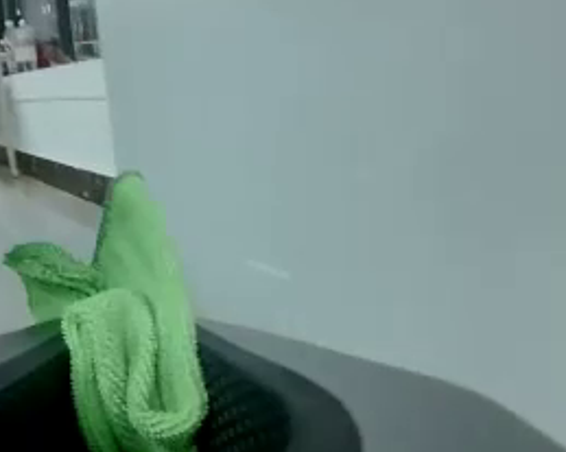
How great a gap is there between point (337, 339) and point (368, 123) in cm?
10.4

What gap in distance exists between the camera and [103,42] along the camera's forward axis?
0.159m

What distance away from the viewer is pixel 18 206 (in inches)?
28.41

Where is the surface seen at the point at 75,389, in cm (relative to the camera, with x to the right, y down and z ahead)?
(-5.0, 4.7, 7.4)

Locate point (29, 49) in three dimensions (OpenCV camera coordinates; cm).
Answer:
(-86.6, -63.5, 82.0)

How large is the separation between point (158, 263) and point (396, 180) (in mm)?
94

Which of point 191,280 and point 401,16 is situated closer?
point 401,16

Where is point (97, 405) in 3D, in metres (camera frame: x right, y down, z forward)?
(-0.044, 0.051, 0.076)

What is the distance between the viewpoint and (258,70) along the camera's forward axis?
0.444 feet

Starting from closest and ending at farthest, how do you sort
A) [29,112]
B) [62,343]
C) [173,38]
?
[62,343] → [173,38] → [29,112]

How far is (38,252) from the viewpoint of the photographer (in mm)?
98

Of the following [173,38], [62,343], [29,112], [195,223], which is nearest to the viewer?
[62,343]

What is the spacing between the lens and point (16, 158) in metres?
0.923

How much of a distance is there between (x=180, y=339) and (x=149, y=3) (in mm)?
160

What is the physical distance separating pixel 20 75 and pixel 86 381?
3.805 feet

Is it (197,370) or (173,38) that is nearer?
(197,370)

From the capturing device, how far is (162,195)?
190mm

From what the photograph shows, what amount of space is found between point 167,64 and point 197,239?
0.331ft

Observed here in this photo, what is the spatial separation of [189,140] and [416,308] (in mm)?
133

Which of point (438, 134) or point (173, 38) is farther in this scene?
point (173, 38)

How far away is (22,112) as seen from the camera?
2.673 ft

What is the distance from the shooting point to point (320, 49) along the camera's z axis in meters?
0.123

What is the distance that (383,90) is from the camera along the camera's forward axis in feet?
0.401
